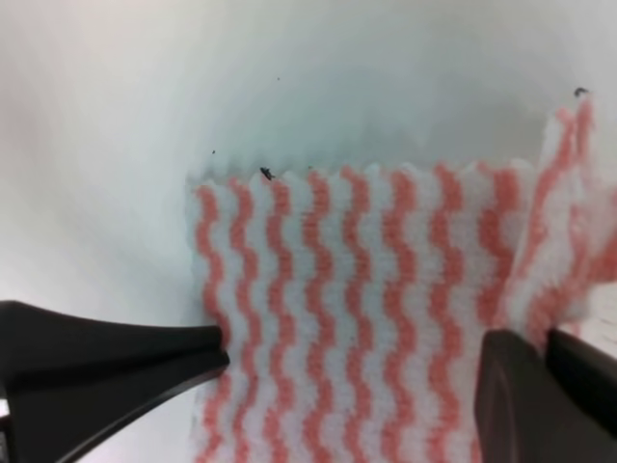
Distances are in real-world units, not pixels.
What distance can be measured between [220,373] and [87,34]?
0.507 feet

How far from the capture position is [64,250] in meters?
0.254

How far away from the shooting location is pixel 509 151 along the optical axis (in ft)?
0.573

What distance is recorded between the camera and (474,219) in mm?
150

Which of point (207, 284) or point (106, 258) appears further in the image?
point (106, 258)

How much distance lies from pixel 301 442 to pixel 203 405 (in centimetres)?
3.7

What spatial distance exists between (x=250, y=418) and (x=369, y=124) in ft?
0.330

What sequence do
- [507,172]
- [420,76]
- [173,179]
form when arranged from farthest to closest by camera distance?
[173,179], [420,76], [507,172]

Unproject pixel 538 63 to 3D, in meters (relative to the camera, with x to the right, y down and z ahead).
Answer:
(0.070, -0.054, 0.171)

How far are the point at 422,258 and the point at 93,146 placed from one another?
6.04 inches

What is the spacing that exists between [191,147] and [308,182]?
0.239 ft

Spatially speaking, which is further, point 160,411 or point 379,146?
point 160,411

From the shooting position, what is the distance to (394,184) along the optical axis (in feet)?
0.515

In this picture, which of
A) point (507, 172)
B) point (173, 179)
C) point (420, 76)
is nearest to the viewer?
point (507, 172)

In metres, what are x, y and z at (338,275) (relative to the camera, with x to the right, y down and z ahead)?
(0.012, 0.008, 0.165)

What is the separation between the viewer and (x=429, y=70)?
0.184m

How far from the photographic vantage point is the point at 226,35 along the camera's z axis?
0.215 m

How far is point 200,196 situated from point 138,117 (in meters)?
0.062

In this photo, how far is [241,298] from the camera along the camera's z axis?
17.9 centimetres

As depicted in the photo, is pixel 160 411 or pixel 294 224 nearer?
pixel 294 224

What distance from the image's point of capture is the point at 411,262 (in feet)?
0.513

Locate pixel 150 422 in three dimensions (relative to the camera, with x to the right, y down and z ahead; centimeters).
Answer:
(-5.9, 7.0, 23.8)

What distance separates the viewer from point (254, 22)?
0.688 ft
